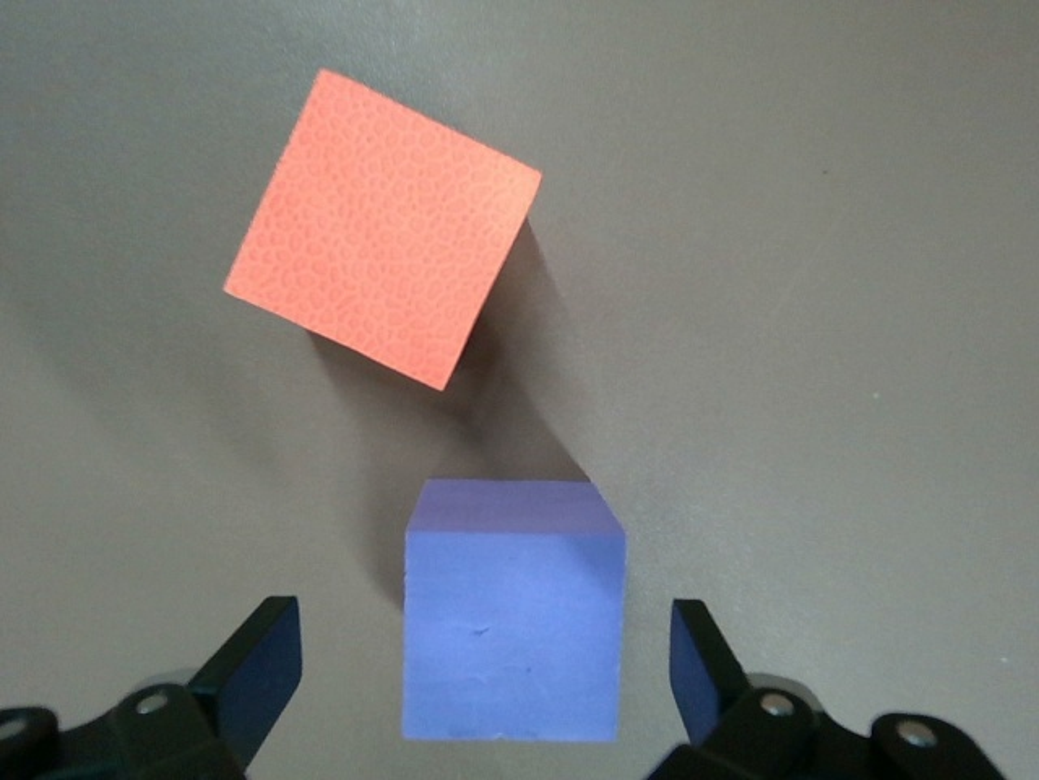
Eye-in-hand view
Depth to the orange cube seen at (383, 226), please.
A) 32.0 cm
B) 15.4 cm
B
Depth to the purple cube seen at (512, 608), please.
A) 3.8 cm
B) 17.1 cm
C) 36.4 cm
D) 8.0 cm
B
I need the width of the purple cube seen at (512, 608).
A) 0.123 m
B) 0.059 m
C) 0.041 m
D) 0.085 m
B
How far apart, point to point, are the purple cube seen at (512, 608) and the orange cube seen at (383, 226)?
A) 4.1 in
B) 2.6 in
A
